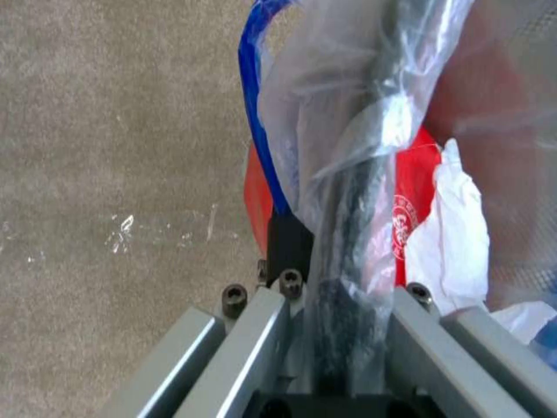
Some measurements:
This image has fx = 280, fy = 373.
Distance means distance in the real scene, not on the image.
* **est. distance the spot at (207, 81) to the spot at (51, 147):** 223 mm
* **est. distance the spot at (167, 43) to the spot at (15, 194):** 253 mm
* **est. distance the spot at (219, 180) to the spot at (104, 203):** 161 mm
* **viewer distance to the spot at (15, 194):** 362 mm
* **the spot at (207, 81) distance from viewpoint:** 447 mm
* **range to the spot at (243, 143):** 460 mm
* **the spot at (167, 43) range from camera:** 430 mm
